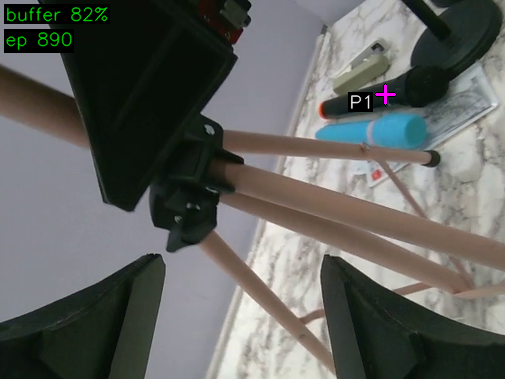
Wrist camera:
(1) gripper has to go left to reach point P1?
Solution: no
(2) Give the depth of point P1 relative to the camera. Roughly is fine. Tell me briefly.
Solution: The camera is 0.47 m from point P1.
